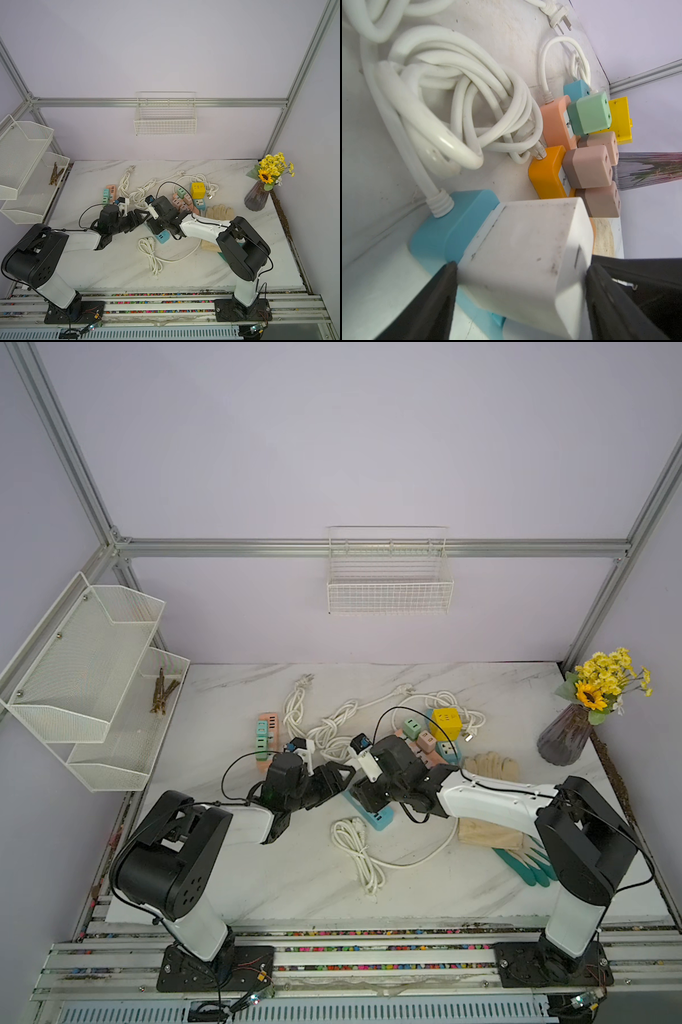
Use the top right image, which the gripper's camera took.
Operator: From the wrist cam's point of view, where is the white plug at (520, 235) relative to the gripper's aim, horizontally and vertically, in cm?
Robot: 0.1 centimetres left / 2.0 centimetres up
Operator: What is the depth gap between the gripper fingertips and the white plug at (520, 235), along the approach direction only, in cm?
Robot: 0.5 centimetres
